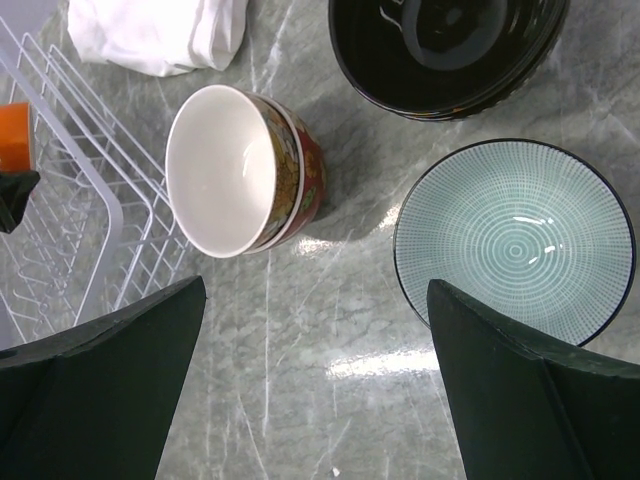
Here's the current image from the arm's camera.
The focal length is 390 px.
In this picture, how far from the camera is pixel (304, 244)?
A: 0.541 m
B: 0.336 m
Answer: B: 0.336 m
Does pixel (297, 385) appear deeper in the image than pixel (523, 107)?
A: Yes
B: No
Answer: A: Yes
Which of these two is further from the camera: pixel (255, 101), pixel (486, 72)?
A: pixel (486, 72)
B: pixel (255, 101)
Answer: B: pixel (255, 101)
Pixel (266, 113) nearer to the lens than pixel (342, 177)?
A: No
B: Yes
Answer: B: Yes
